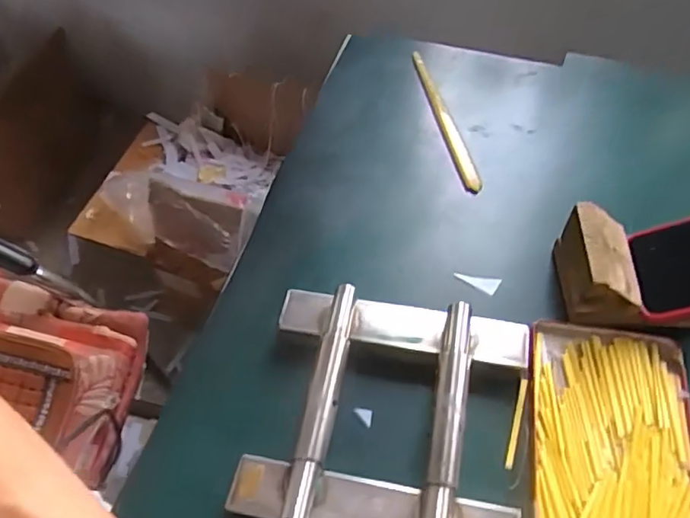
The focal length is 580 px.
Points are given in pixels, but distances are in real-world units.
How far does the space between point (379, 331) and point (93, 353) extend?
41.4cm

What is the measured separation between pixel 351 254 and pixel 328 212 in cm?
4.9

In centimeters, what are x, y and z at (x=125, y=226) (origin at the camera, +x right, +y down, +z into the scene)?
(-40.8, -6.0, 108.1)

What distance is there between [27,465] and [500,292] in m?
0.38

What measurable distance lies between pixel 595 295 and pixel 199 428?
1.065 feet

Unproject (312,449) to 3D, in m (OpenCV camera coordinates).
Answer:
(-0.022, 0.130, 0.396)

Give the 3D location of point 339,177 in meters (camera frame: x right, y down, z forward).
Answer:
(-0.005, -0.080, 0.575)

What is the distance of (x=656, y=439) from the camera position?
0.43 meters

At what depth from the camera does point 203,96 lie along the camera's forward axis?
1.31 m

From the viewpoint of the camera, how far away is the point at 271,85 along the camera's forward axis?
1125mm

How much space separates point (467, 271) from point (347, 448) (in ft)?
0.63

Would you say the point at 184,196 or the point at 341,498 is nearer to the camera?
the point at 341,498

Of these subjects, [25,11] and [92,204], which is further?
[25,11]

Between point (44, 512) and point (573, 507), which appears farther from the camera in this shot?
point (573, 507)

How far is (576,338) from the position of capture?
1.575ft

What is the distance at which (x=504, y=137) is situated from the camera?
2.037 ft

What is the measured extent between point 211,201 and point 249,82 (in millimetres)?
326

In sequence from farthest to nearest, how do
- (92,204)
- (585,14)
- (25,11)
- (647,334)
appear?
(25,11) > (585,14) > (92,204) > (647,334)

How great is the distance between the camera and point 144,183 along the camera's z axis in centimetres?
102.7

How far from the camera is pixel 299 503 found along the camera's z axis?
376 millimetres

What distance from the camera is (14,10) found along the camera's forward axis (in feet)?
4.51

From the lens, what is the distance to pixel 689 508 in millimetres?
402

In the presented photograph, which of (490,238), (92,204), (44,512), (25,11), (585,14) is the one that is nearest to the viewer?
(44,512)
